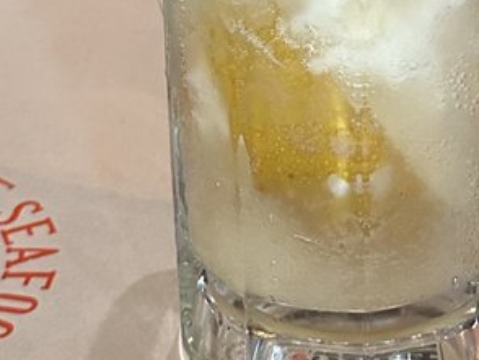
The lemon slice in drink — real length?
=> 5.8 centimetres.
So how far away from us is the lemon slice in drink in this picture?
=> 52.7 centimetres.
